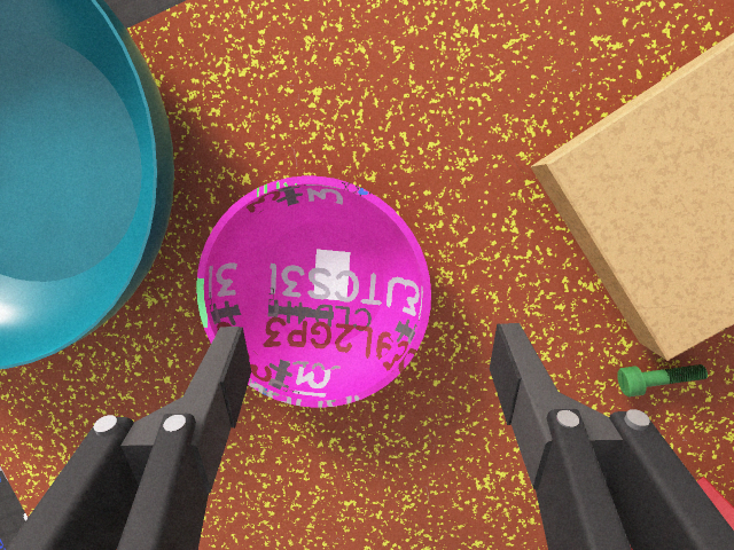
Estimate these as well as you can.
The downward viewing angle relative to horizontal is 79 deg.
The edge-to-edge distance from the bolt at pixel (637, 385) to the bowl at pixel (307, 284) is 8.3 centimeters.
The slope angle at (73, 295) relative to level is 32 deg.
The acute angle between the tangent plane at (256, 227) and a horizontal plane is 44 deg.
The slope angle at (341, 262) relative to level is 0 deg.
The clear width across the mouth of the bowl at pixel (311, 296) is 8.1 centimeters.
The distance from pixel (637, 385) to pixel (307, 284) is 13.5 centimeters.
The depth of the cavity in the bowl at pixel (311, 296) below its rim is 2.1 centimeters.
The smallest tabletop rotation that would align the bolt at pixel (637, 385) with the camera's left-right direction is 11 deg.
